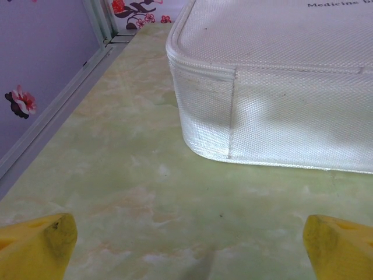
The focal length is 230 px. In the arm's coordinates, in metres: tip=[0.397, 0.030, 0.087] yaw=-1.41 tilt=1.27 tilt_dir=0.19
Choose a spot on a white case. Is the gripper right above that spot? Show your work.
White case: at (280, 87)
Spot straight below the gripper: (198, 263)
Error right in the picture: about 0.053 m
Error up in the picture: about 0.072 m
Picture right, in the arm's axes = (cos(yaw), sin(yaw)) = (cos(-1.41), sin(-1.41)) = (0.160, -0.987)
Picture up, in the arm's axes = (-sin(yaw), cos(yaw)) = (0.987, 0.160)
Move = error right * picture right + error up * picture up = 0.053 * (0.160, -0.987) + 0.072 * (0.987, 0.160) = (0.080, -0.041) m
New position = tip + move = (0.397, 0.030) + (0.080, -0.041) = (0.477, -0.011) m
Length of the move = sqrt(0.080^2 + (-0.041)^2) = 0.090 m
Lined up (within 0.02 m)? 0.090 >= 0.02, so no
